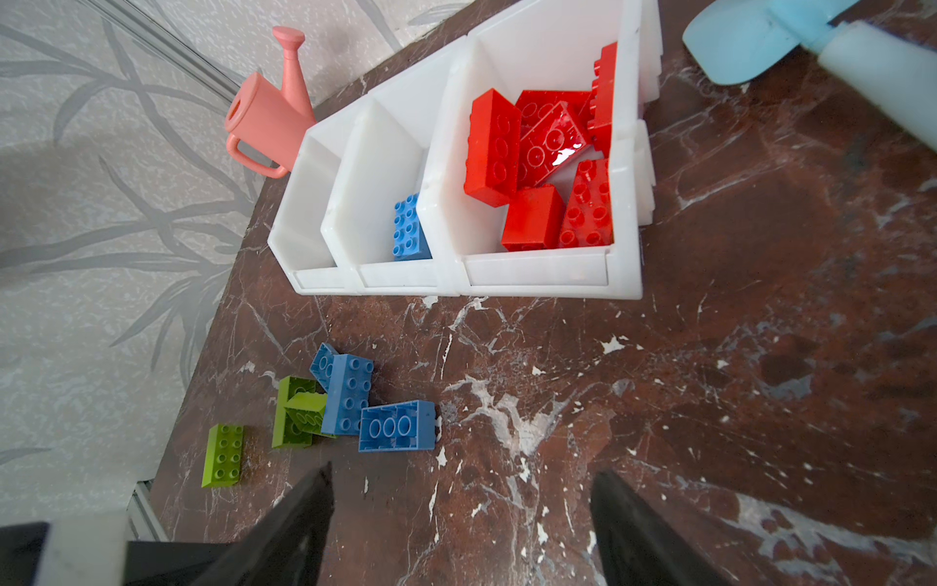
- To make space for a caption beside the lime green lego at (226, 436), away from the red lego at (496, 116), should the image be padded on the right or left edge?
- Left.
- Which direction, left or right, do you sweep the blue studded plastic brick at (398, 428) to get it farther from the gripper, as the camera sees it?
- Left.
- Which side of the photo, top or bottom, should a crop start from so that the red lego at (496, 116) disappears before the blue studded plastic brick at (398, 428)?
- Top.
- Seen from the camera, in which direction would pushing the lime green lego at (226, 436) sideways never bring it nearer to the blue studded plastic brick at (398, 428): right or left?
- Left.
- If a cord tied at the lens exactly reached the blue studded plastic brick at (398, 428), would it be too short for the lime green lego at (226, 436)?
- Yes.
